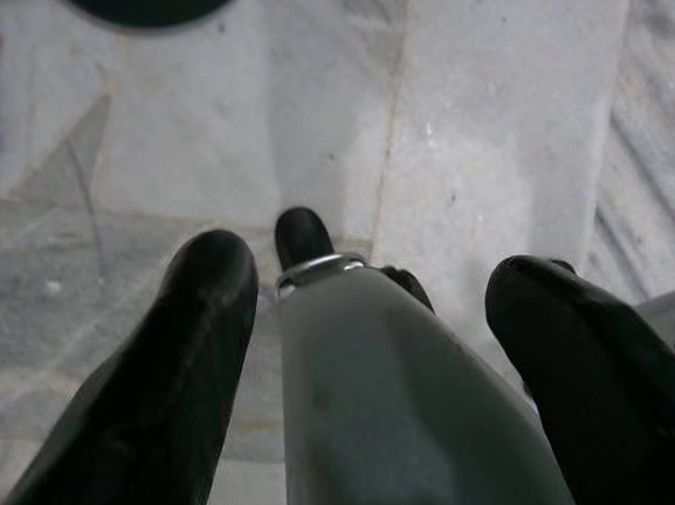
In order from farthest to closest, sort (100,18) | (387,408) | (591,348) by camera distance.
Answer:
(100,18) > (387,408) > (591,348)

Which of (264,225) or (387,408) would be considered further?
(264,225)

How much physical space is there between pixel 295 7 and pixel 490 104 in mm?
278

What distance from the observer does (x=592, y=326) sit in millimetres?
69

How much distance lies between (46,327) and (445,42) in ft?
2.041

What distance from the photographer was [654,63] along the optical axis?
2.032ft

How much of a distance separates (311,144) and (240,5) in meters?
0.192

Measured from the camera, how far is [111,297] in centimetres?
60.5

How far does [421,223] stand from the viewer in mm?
617

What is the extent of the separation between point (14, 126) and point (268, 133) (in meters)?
0.307

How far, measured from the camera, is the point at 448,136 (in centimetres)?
61.2

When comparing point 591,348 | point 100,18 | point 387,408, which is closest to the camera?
point 591,348

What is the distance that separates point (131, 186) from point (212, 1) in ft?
0.808

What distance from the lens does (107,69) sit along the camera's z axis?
1.923 feet

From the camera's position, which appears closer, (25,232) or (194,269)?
(194,269)

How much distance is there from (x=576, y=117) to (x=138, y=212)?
0.580 metres

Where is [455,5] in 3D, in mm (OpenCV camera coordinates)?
(152, -318, 603)

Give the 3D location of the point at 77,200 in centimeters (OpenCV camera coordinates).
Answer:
(-32.1, -6.4, 59.5)

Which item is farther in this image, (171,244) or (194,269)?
(171,244)

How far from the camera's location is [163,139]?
59.6 centimetres

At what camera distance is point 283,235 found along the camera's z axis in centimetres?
59.8

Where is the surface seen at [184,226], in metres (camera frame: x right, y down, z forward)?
(-0.192, -0.033, 0.604)

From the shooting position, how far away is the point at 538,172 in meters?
0.620
